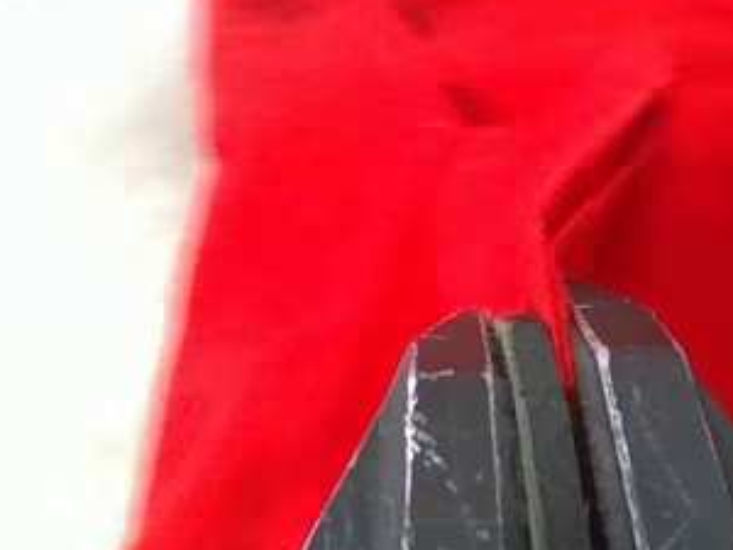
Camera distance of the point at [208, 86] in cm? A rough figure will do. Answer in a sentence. The depth at the point at [208, 86] is 23 cm.
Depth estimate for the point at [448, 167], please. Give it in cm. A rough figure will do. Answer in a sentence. The photo places the point at [448, 167] at a depth of 17 cm.
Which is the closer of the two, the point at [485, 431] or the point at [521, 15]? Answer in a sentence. Of the two, the point at [485, 431] and the point at [521, 15], the one nearest the camera is the point at [485, 431].
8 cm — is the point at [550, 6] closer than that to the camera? No.
